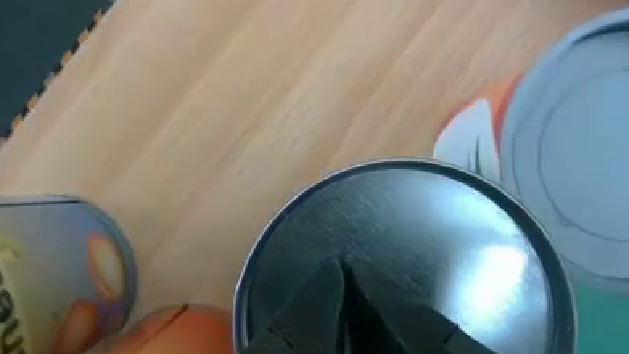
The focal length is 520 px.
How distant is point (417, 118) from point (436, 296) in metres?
0.096

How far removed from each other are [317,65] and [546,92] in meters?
0.100

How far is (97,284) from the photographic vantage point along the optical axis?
6.52 inches

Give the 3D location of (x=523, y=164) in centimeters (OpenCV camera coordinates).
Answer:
(4.7, -0.3, 11.9)

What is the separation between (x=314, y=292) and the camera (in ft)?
0.289

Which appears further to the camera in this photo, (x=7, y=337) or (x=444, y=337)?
(x=7, y=337)

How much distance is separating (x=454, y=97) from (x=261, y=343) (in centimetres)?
15.3

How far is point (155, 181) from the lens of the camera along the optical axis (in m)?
0.202

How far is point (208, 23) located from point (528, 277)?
0.147 m

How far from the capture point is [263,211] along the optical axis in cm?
20.0

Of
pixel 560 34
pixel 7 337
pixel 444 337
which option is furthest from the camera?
pixel 560 34

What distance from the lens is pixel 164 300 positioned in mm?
201

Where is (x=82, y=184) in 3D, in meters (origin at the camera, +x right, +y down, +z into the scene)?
(-0.091, 0.003, 0.202)

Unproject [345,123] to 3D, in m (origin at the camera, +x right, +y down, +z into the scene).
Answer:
(0.011, -0.020, 0.200)

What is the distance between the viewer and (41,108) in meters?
0.203

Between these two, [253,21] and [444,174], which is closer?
[444,174]

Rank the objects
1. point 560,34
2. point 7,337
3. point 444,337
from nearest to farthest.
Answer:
point 444,337
point 7,337
point 560,34

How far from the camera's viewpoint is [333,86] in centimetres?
20.1

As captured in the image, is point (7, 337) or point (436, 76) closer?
point (7, 337)

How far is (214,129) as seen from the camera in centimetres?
20.1

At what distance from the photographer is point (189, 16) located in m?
0.202

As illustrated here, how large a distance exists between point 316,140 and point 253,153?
0.025 meters

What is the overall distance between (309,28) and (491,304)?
126 millimetres
